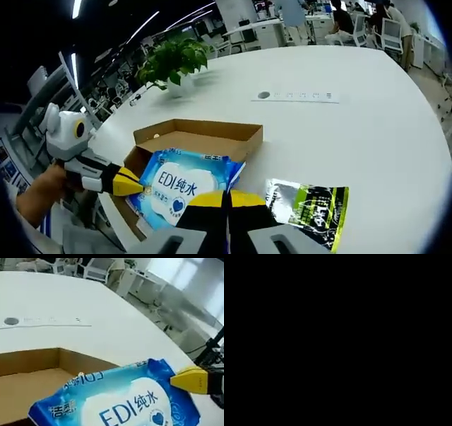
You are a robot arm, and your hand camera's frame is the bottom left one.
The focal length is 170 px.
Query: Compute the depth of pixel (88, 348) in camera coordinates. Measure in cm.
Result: around 43.9 centimetres
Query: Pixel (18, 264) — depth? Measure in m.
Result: around 2.243 metres
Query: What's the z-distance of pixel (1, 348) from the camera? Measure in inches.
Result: around 12.4 inches
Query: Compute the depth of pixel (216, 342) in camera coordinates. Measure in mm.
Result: around 869 millimetres
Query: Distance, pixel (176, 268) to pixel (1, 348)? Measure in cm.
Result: around 494.4 centimetres
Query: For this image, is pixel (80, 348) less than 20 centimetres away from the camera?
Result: no
